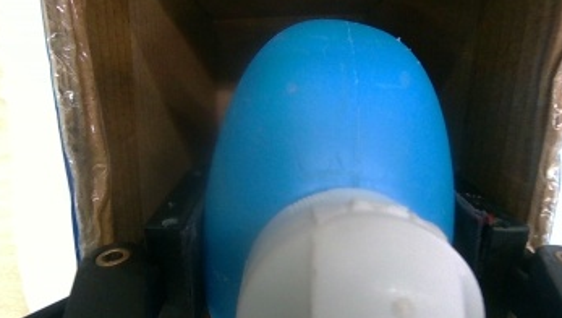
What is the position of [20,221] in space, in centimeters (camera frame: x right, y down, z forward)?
(-18.6, 4.5, 24.9)

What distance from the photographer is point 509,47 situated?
93 millimetres

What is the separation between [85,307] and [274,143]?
44 mm

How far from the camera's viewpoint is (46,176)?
9.55 inches

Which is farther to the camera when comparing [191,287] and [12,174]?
[12,174]

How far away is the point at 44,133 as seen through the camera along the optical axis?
0.779ft

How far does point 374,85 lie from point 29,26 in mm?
245

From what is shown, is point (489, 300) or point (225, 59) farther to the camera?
point (225, 59)

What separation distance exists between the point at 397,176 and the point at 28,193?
0.266m

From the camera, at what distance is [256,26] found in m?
0.230

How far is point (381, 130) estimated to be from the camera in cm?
7.3

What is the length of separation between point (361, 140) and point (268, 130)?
0.019 metres

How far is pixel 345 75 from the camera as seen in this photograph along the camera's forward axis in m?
0.075

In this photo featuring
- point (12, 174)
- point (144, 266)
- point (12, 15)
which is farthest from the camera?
point (12, 174)

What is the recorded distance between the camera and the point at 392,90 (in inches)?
2.99

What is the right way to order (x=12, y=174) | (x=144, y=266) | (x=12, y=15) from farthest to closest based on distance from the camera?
(x=12, y=174)
(x=12, y=15)
(x=144, y=266)

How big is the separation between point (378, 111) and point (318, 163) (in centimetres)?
1.7

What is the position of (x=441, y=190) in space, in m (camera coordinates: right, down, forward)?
(0.036, 0.007, 0.079)

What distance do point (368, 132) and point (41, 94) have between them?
0.241m

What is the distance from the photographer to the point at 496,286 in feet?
0.245

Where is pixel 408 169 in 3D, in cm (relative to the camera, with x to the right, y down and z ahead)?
(2.7, 0.2, 7.4)

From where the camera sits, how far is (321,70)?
0.075m

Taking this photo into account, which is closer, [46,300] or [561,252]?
[561,252]
